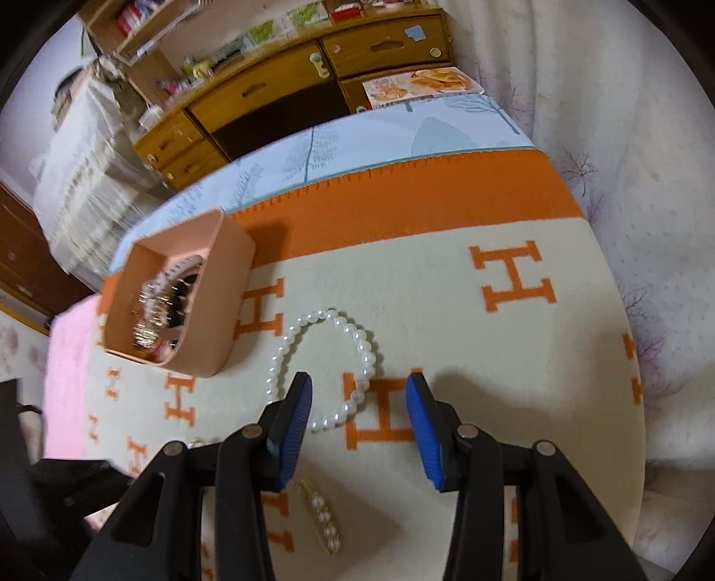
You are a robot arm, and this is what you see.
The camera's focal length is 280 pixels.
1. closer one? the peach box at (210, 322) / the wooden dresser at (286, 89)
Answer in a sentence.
It looks like the peach box is nearer.
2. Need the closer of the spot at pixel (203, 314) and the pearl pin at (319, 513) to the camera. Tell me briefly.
Closer: the pearl pin at (319, 513)
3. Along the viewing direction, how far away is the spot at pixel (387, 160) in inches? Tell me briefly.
Close to 8.4 inches.
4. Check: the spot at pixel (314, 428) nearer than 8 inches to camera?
yes
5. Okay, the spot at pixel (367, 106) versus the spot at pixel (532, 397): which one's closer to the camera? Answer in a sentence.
It looks like the spot at pixel (532, 397) is nearer.
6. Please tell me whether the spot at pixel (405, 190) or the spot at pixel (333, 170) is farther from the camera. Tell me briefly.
the spot at pixel (333, 170)
